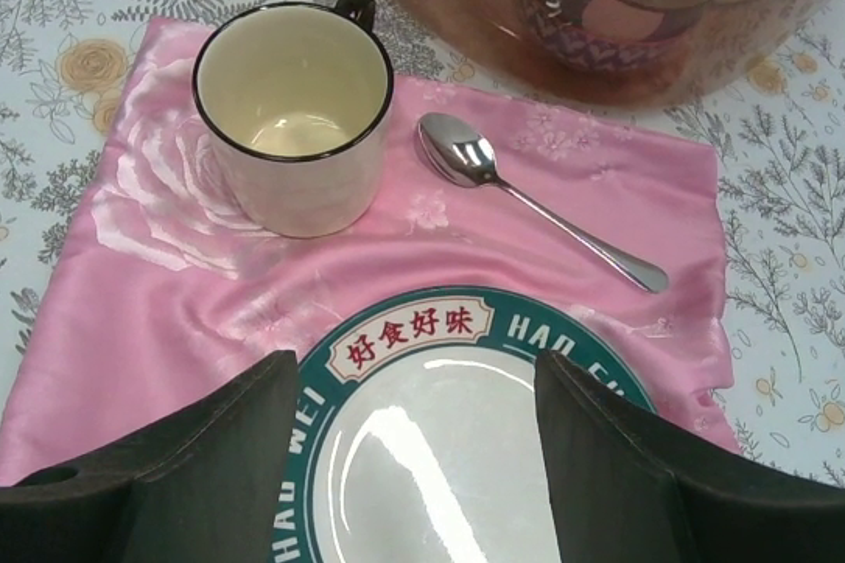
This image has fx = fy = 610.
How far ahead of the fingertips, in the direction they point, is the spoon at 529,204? About 186 mm.
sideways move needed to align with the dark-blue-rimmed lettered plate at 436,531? Right 9 mm.
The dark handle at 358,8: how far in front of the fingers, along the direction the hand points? About 226 mm.
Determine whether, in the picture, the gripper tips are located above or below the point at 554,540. Above.
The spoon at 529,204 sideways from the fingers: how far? Right 64 mm.
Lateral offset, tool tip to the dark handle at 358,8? Left 31 mm.
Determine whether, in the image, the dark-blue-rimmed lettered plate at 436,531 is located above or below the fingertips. Below.
